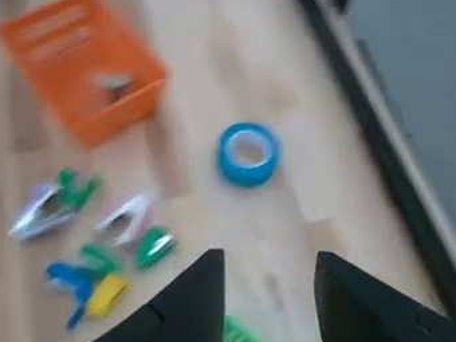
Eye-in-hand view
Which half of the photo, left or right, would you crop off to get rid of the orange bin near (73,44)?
Left.
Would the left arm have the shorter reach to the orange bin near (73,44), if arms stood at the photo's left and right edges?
Yes.
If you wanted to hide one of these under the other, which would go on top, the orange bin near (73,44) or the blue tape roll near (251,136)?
The orange bin.
